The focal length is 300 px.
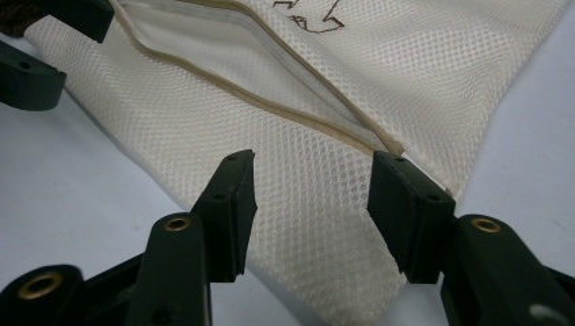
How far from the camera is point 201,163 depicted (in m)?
0.157

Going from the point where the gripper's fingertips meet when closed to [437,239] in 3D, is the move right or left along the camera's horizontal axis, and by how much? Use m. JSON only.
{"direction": "right", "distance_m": 0.028}

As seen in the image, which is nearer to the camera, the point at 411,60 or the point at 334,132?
the point at 334,132

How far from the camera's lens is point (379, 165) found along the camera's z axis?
93 mm

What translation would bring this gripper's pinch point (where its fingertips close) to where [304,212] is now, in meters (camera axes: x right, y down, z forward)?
(-0.001, 0.016, 0.020)

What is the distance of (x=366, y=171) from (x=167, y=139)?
0.363ft

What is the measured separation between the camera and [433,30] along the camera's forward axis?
0.197m

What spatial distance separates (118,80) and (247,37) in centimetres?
8.9

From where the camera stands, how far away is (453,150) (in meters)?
0.147

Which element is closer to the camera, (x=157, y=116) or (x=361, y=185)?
(x=361, y=185)

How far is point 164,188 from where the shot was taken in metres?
0.153

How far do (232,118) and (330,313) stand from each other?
0.371 feet

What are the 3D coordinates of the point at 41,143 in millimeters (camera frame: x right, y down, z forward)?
(-146, -12, 174)

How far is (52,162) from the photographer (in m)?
0.166

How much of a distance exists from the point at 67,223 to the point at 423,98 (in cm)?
20.3

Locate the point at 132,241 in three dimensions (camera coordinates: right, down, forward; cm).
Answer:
(-7.4, 3.7, 14.0)

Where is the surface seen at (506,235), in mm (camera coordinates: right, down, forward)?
(48, 16, 64)

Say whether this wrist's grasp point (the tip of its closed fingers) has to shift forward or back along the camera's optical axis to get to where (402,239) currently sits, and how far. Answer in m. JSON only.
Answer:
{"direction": "back", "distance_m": 0.033}

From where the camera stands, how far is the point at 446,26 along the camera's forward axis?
0.641 ft

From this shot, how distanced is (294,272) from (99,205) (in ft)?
0.347

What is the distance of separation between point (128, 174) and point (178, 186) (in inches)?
1.30

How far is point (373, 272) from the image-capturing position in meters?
0.106

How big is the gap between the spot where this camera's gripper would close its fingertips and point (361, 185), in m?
0.028

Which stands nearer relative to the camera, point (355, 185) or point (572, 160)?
point (355, 185)

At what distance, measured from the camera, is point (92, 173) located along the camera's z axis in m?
0.161

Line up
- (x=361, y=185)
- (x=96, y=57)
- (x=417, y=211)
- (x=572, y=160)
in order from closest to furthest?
(x=417, y=211) → (x=361, y=185) → (x=572, y=160) → (x=96, y=57)

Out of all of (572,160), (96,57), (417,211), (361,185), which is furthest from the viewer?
(96,57)
